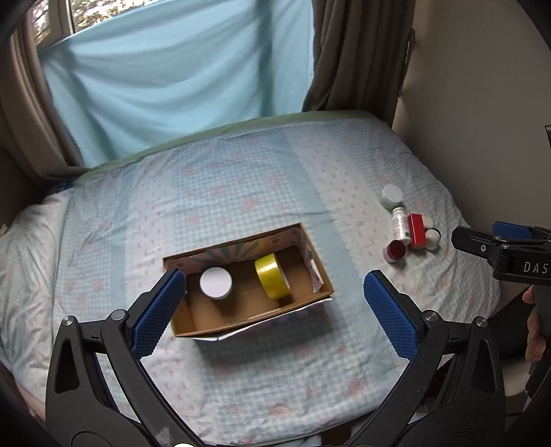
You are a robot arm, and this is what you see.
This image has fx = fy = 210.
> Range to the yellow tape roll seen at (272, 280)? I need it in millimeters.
About 389 millimeters.
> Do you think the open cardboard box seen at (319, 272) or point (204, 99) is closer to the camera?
The open cardboard box seen at (319, 272) is closest.
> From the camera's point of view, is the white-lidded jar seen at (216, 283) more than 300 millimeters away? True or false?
true
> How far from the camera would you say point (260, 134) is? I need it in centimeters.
The depth is 76.8 centimeters.
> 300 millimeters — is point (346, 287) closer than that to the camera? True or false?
false
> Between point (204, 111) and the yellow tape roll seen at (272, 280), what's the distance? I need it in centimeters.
Estimated: 90.1 centimeters.
